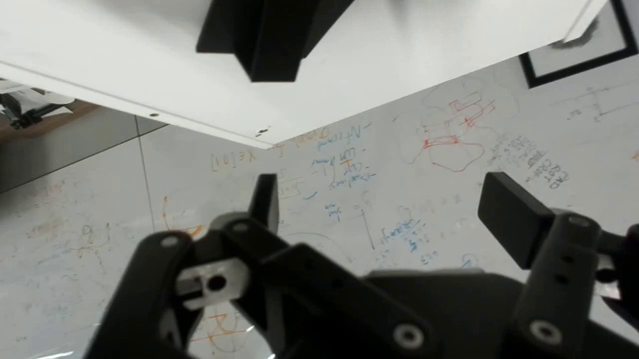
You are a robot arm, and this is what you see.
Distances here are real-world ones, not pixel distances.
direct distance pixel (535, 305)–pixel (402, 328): 30 mm.
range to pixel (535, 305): 76 mm.
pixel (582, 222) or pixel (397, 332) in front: Pixel (397, 332).
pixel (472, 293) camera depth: 89 mm.
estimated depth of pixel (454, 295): 88 mm.
